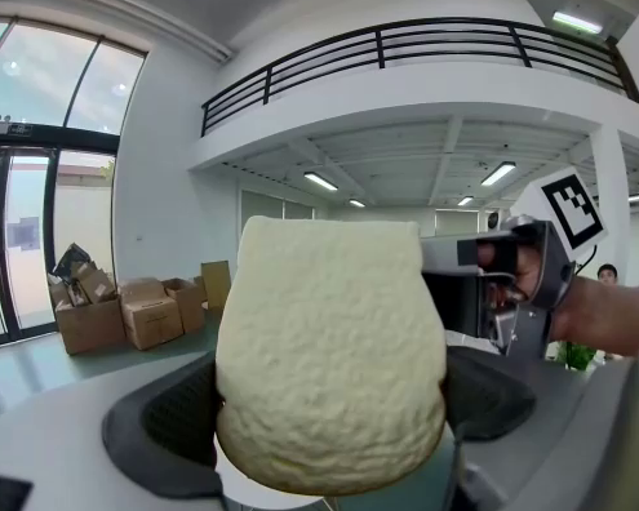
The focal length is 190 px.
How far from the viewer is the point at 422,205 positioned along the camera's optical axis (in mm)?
6275

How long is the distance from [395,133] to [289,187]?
3.776 metres

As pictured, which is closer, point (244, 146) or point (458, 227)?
point (244, 146)

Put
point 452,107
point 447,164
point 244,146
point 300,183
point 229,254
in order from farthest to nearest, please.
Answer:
point 300,183 → point 229,254 → point 447,164 → point 244,146 → point 452,107

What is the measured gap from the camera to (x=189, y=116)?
8.809 ft

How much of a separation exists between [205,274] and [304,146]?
278.1 cm

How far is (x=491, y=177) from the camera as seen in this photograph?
2.455 metres

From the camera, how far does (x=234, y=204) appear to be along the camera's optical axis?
3.900 metres

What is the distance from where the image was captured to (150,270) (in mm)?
2523

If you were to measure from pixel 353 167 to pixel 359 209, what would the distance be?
363.0cm

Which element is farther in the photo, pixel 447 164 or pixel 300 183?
pixel 300 183

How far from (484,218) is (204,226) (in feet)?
26.534

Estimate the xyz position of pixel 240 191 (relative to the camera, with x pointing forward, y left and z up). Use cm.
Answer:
(399.9, 171.7, 139.4)

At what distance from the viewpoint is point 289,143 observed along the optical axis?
2.340 metres

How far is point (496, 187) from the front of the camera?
3.629 metres

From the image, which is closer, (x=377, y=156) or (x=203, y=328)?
(x=203, y=328)

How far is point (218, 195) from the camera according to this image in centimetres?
353.8

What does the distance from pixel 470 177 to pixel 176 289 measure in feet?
19.245

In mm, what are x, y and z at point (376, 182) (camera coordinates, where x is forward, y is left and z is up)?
(4640, -1422, 1849)

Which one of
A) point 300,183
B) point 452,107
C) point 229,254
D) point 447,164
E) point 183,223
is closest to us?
point 452,107

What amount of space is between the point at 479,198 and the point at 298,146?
5.500m

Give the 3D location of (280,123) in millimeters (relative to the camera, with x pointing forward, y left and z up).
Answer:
(1939, 443, 1488)

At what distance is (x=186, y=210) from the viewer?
2.999 metres
